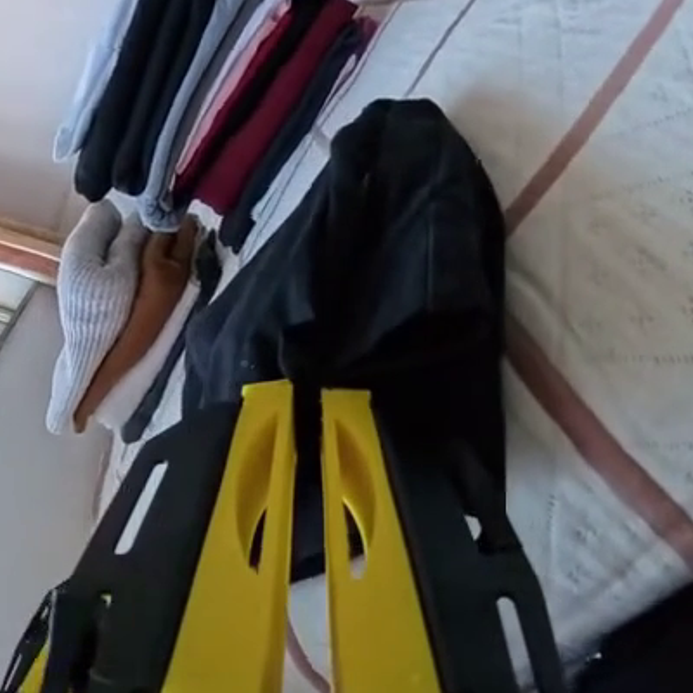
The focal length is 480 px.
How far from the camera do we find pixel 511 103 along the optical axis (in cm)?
24.3

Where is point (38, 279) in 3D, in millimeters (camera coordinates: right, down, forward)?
(-1390, -364, 1964)

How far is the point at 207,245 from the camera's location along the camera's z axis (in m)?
0.829

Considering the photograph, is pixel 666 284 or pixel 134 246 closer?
pixel 666 284

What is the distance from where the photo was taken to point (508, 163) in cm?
22.7

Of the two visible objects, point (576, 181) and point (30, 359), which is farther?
point (30, 359)

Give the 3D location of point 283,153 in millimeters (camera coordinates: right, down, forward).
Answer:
(-77, -250, 606)

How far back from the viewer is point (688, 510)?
0.142 metres

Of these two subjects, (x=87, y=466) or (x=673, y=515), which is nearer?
(x=673, y=515)

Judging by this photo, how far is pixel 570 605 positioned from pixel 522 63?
0.274 meters

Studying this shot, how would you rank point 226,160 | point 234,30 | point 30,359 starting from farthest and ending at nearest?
point 30,359, point 226,160, point 234,30

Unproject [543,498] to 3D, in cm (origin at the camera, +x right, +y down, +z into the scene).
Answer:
(7.4, 5.3, 16.6)

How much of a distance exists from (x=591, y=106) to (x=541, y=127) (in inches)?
1.11

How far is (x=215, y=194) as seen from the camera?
0.640m

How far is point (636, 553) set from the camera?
0.495 feet

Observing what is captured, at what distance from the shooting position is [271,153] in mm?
604

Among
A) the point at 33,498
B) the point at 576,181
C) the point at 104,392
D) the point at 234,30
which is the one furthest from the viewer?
the point at 33,498

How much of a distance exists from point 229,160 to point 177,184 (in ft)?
0.250

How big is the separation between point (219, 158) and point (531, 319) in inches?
20.97

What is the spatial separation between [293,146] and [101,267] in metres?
0.330

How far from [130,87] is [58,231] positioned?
2000mm

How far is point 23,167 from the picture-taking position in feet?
6.233

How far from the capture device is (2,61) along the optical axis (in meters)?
1.588
